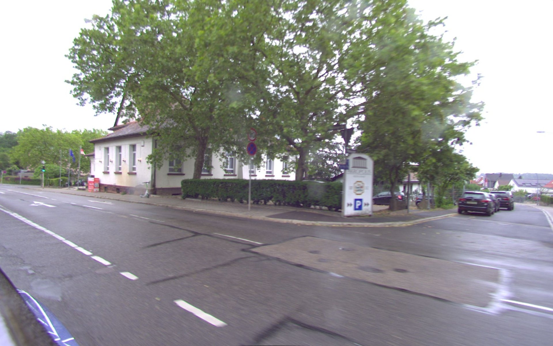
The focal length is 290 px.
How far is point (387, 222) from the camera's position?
1085 cm

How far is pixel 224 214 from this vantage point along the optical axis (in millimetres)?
12739

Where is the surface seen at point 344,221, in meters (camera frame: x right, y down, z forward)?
(2.68, 1.80, 10.71)

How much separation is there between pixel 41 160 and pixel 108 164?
34.1 m

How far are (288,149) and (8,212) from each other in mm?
12988

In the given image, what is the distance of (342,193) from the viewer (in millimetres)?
11793

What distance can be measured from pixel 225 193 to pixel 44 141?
5220 centimetres

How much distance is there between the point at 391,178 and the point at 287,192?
6.06m

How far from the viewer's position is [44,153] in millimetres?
50913

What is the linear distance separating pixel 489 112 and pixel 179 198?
17.5 metres

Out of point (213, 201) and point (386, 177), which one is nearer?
point (386, 177)

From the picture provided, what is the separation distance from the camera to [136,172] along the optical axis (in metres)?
24.5

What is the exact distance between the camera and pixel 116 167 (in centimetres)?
2757

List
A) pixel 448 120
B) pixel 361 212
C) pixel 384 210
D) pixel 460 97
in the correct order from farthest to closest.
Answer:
1. pixel 384 210
2. pixel 361 212
3. pixel 448 120
4. pixel 460 97

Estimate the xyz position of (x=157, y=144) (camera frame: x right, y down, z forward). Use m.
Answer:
(-9.27, -2.19, 23.19)

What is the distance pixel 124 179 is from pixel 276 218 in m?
20.3

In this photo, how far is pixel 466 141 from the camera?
1363 cm

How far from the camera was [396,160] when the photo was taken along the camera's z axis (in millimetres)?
13070

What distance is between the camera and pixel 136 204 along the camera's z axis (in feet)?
61.0

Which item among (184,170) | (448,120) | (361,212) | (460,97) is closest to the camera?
(460,97)

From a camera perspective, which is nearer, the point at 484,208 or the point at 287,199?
the point at 287,199

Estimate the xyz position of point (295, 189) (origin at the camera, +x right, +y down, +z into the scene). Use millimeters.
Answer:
(1088, 778, 13337)

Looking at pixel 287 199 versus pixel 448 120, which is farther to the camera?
pixel 287 199
